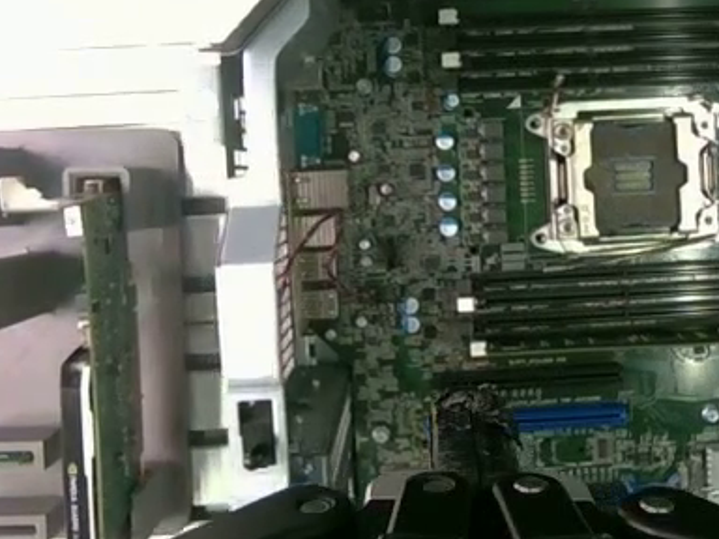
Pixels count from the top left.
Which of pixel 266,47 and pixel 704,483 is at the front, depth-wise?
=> Pixel 266,47.
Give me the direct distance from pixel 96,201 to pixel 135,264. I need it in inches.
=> 3.0 inches.
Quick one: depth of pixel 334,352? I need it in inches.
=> 14.3 inches.
